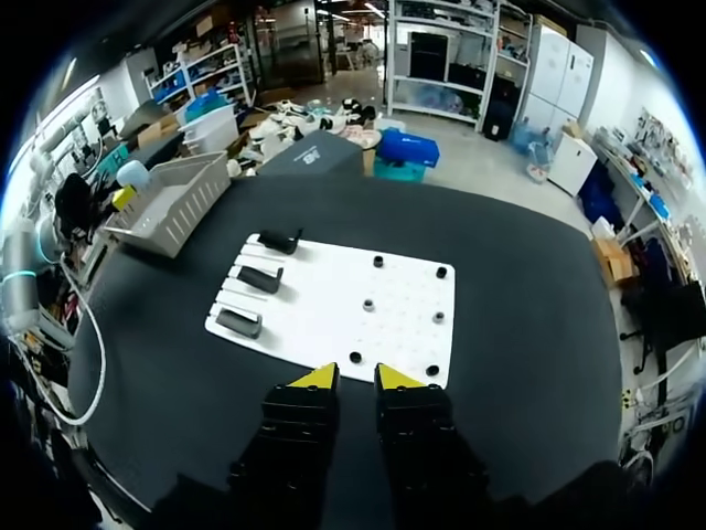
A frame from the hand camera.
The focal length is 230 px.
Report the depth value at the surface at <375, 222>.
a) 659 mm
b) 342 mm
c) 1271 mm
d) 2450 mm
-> b) 342 mm
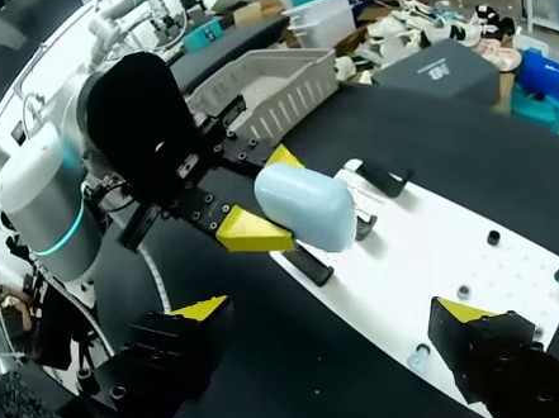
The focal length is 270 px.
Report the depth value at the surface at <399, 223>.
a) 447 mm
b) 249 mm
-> b) 249 mm
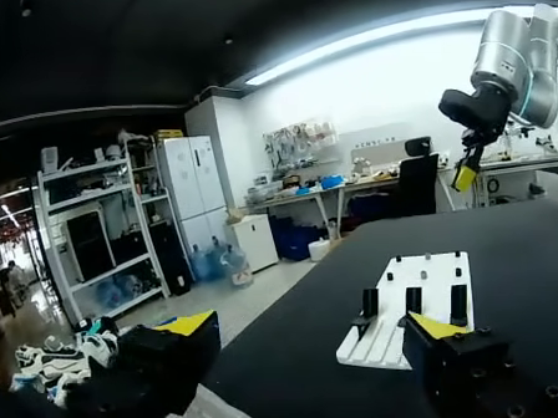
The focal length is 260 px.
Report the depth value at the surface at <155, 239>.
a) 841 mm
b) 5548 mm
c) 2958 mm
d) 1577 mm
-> c) 2958 mm
